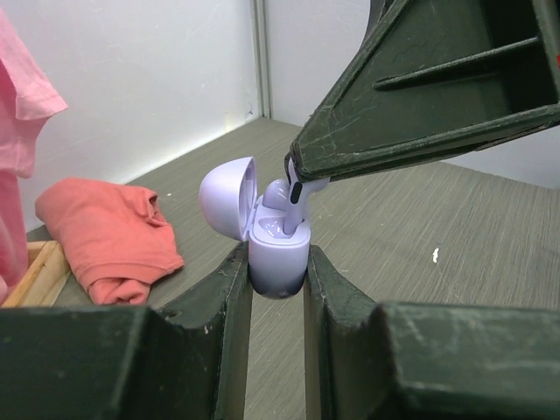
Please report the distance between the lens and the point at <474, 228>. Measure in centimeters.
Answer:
51.4 centimeters.
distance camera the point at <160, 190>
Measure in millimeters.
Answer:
640 millimeters.
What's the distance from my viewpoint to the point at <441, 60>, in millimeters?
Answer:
110 millimeters.
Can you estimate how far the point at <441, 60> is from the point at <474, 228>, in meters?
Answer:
0.477 meters.
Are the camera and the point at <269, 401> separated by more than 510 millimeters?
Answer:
No.
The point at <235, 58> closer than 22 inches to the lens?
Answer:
No.
